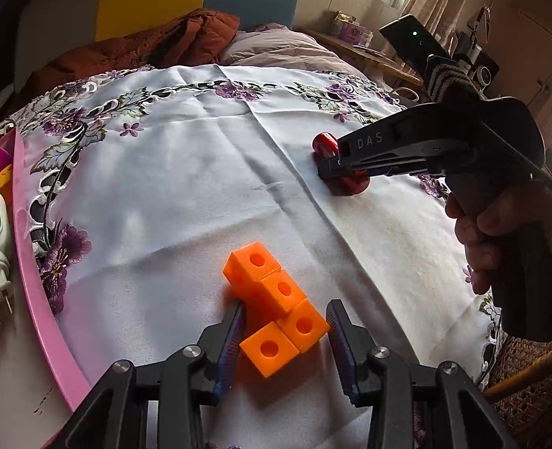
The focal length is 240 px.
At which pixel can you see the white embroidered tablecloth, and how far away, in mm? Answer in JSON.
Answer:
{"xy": [196, 178], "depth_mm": 176}

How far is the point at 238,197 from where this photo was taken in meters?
0.17

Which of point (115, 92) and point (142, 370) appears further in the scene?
point (115, 92)

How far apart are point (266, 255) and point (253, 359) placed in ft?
0.16

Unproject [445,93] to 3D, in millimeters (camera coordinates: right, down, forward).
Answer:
(80, -65, 84)

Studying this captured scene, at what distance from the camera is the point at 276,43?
20.26 inches

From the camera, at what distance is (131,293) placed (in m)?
0.11

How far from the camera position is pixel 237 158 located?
0.660 ft

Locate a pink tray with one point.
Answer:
(34, 281)

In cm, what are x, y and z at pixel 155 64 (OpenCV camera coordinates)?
(-29.6, -39.4, 44.8)

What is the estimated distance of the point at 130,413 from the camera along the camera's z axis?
0.151ft

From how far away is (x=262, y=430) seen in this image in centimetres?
8.4

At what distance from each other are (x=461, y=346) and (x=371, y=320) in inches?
3.73

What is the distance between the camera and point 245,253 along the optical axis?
114 mm

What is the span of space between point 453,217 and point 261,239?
0.13 meters

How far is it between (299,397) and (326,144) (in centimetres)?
20.4

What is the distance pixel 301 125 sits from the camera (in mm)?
268

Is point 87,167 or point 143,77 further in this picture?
point 143,77

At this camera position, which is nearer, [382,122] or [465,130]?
[465,130]
